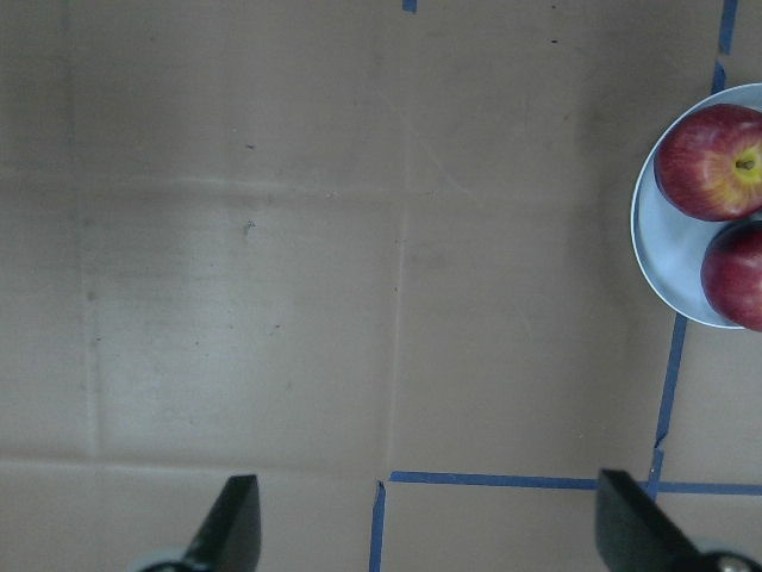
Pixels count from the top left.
Quick one: lateral offset from the jaws to the apple @ (707, 163)? A rough figure will do. Tell me briefly.
Estimate: 0.20 meters to the right.
Up or down in the image to point at the apple @ (707, 163)? Tell me briefly.
Up, in the image.
How much further along its pointing direction must the tool tip go to reach the level of the apple @ (707, 163)? A rough figure will do. Tell me briefly.
Roughly 0.21 meters.
